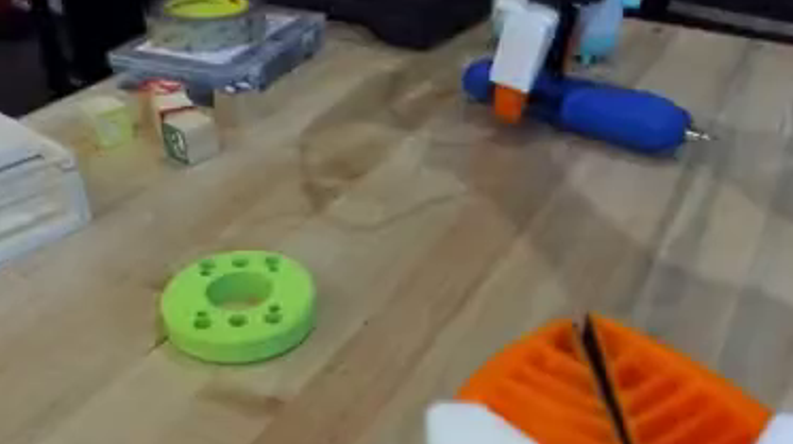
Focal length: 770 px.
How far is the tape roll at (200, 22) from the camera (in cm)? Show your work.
True size ≈ 10.7 cm
Edge pixels: (147, 21), (264, 21)
Size in the image = 264 − 147 = 117 px
Distance = focal length × true size ÷ size in the image = 770 × 10.7 ÷ 117 = 70.4 cm
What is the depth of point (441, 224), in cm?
54.3
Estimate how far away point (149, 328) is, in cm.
44.8
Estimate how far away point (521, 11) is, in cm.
59.4
